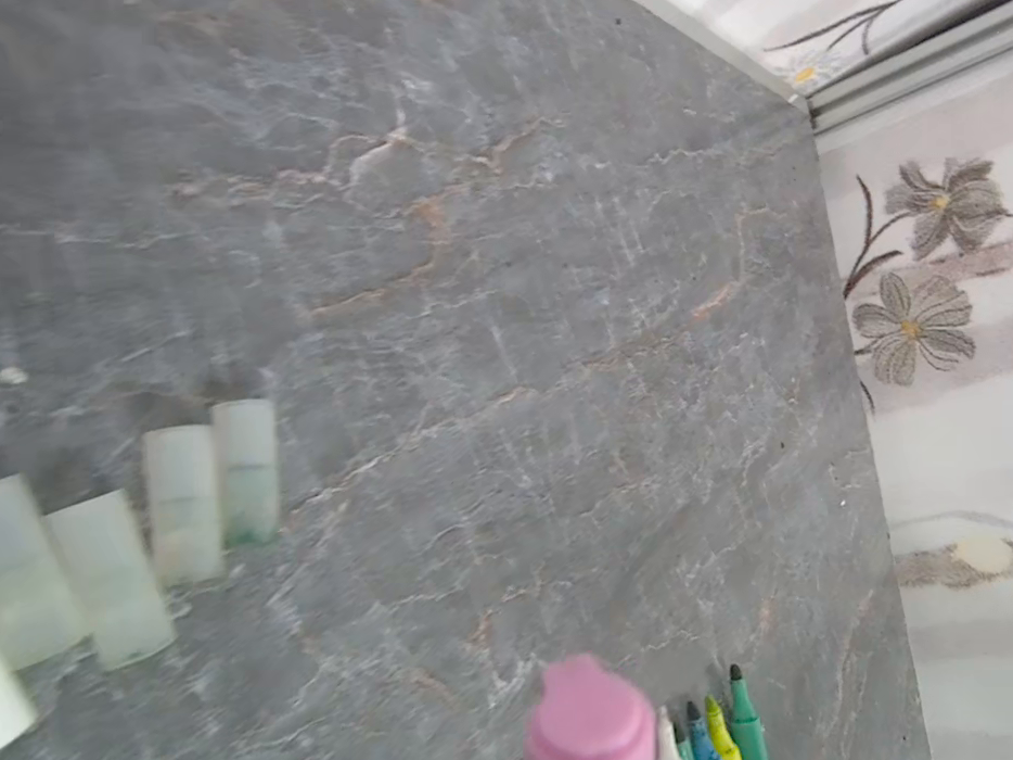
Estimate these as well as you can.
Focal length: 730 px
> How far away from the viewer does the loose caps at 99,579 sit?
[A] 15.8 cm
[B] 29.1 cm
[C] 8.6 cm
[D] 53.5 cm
A
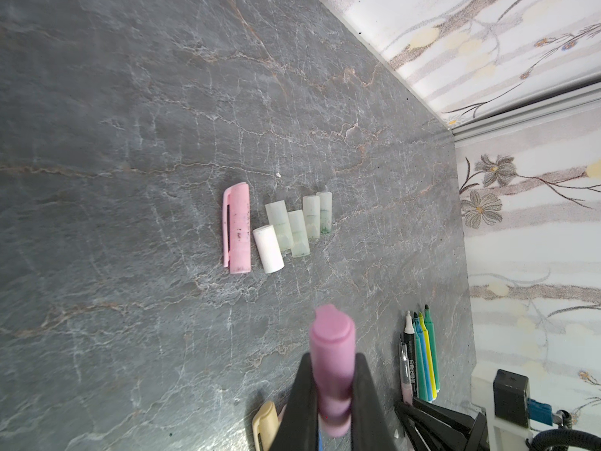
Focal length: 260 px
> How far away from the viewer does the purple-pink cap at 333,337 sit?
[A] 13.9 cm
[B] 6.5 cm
B
